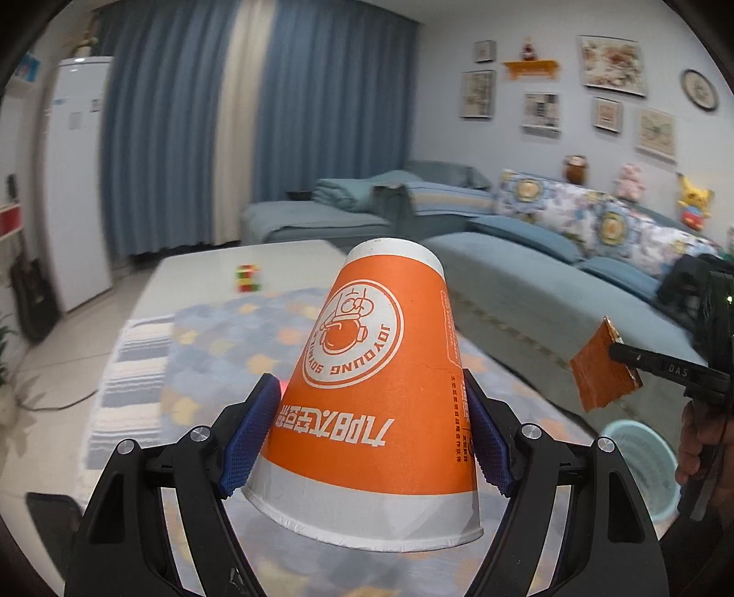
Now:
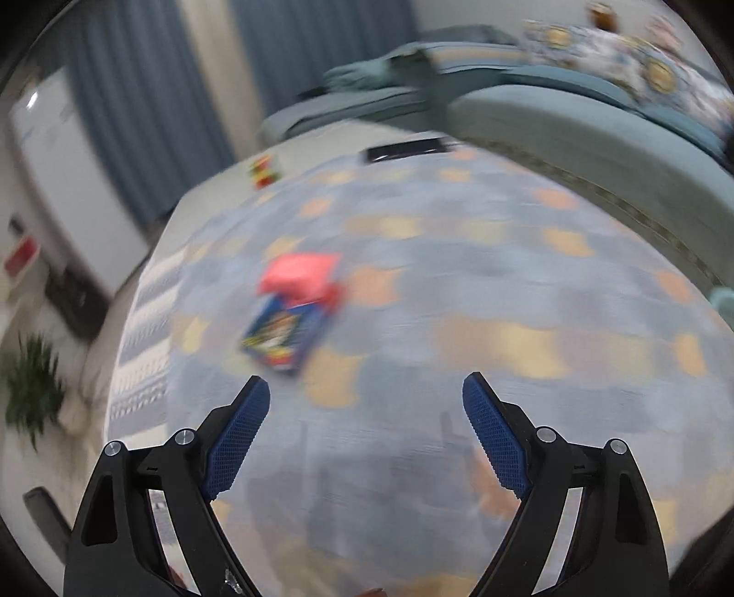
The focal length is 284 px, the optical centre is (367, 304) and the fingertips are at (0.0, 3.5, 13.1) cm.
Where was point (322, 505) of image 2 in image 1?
[293, 540]
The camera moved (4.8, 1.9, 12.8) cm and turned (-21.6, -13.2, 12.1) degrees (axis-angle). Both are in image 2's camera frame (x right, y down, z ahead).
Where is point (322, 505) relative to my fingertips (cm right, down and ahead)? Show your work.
Same point in image 1: (293, 540)
Lens distortion: too large to triangulate
Estimated depth ≈ 14.1 cm
Right of the camera ≈ -2.8 cm
Down from the camera ≈ 12.4 cm
From the fingertips = (right, down, depth) - fingertips = (-2.8, 12.4, 14.1) - (0.0, 3.5, 13.1) = (-2.8, 8.9, 1.0) cm
Between the fingers? no
